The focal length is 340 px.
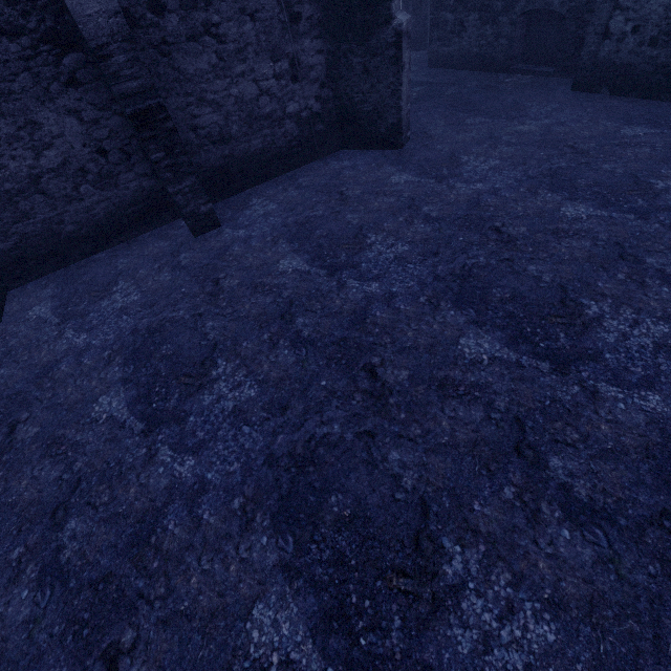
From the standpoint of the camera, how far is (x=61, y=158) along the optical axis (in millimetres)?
6066

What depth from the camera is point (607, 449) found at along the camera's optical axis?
9.86 feet

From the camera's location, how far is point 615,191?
217 inches

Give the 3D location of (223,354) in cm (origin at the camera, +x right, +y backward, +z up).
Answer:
(-153, -459, -27)

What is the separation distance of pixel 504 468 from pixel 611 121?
8.40 metres

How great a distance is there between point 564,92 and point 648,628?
36.7 feet

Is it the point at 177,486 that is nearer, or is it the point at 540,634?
the point at 540,634

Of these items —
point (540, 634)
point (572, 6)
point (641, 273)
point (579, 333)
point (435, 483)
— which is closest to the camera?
point (540, 634)

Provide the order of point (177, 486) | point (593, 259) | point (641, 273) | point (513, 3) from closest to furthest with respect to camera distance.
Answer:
1. point (177, 486)
2. point (641, 273)
3. point (593, 259)
4. point (513, 3)

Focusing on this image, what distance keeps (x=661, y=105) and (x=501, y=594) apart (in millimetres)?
10271

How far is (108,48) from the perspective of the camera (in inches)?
191

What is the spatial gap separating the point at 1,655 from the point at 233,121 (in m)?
8.43

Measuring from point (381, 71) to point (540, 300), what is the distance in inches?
241

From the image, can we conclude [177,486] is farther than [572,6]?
No

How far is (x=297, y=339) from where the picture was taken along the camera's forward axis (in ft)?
14.9

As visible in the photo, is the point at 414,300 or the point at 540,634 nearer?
the point at 540,634

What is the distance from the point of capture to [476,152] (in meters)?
7.32

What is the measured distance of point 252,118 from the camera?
7.28 meters

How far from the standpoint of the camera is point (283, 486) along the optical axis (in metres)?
3.27

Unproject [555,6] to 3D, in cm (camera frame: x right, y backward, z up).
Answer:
(574, -877, 859)

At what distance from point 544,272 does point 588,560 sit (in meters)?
3.42

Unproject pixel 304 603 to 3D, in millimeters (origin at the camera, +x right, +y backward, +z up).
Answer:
(-244, -2646, -2113)

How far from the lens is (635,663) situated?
2.15 meters
